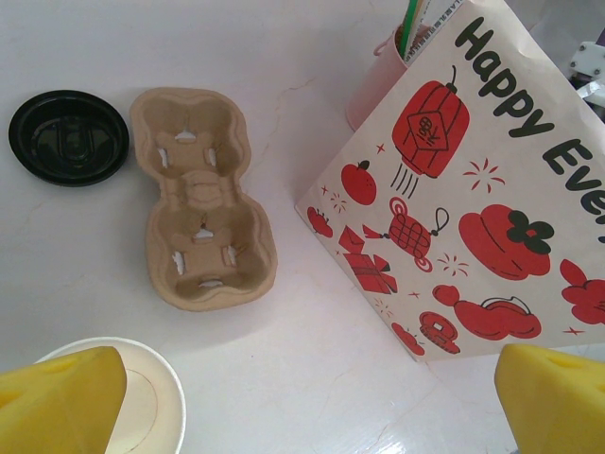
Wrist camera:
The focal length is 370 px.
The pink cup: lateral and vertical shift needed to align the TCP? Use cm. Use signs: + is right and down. (+8.8, -5.5)
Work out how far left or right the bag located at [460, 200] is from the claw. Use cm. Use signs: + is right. +10.2
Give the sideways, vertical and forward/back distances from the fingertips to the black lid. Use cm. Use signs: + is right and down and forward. (-21.7, -0.1, +26.6)
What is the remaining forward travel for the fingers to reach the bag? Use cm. 15.9
